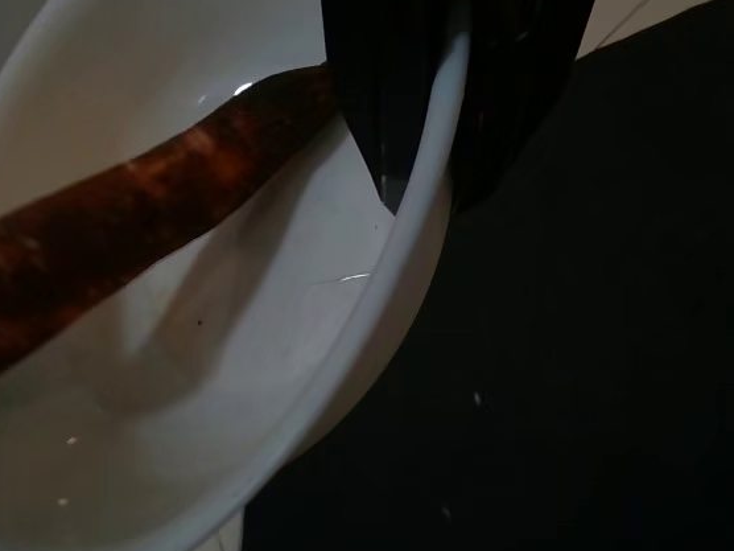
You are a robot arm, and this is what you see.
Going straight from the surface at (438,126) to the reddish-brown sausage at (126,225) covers 11.2 cm.
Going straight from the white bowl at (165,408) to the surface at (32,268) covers 5.7 cm.
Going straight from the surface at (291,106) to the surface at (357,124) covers 5.9 cm.
